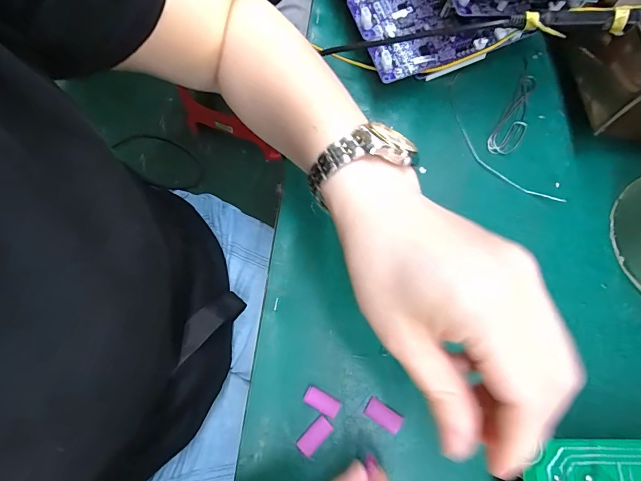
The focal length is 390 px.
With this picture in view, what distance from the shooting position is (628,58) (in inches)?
13.70

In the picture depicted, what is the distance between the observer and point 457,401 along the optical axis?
6.46 inches

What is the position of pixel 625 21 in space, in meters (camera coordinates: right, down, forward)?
(0.216, -0.155, 0.274)

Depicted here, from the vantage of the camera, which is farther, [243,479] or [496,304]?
[243,479]

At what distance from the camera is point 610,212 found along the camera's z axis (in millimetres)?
310

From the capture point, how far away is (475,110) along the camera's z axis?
1.107 feet

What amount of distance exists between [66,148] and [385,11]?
0.924ft

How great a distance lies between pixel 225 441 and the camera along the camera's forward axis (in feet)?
1.367

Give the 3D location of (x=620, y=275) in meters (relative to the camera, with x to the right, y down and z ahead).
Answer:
(0.230, 0.027, 0.296)

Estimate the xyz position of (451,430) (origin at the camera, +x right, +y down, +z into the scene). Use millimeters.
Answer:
(56, 82, 167)

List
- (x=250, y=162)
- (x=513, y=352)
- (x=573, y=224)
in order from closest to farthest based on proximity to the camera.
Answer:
(x=513, y=352), (x=573, y=224), (x=250, y=162)

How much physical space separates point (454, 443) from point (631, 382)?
191 mm

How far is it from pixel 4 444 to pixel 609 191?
41.5cm

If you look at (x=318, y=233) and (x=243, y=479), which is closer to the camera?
(x=243, y=479)

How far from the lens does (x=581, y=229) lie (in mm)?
303

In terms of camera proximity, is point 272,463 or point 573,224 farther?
point 573,224

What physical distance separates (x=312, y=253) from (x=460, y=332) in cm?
17.1

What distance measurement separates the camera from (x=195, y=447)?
1.334ft

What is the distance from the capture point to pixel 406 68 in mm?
318

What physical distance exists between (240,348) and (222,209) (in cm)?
17.6

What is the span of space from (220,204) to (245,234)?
2.48 inches

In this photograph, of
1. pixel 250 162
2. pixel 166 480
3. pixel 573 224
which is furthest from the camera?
pixel 250 162

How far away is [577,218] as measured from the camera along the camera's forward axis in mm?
304
